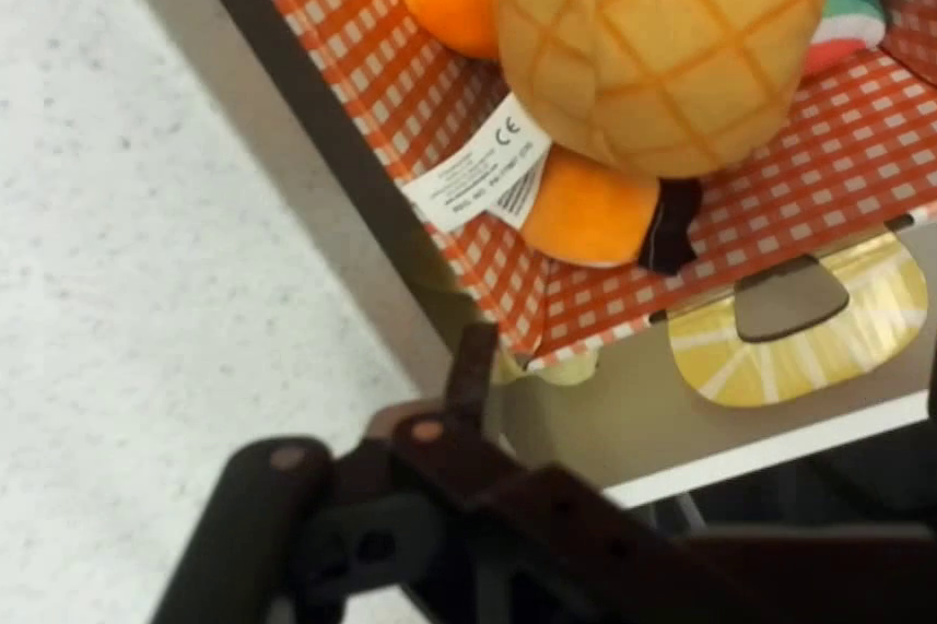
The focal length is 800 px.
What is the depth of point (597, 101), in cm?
18.1
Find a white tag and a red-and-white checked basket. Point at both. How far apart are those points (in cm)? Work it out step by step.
White tag: at (470, 179), depth ≈ 22.7 cm
Red-and-white checked basket: at (932, 125), depth ≈ 25.4 cm
Difference in the image plane ≈ 14.4 cm
Depth difference = 25.4 − 22.7 = 2.7 cm
Total distance = √(difference in the image plane² + depth difference²) = √(14.4² + 2.7²) = 14.7 cm
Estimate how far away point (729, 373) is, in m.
0.255
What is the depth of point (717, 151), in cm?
18.8
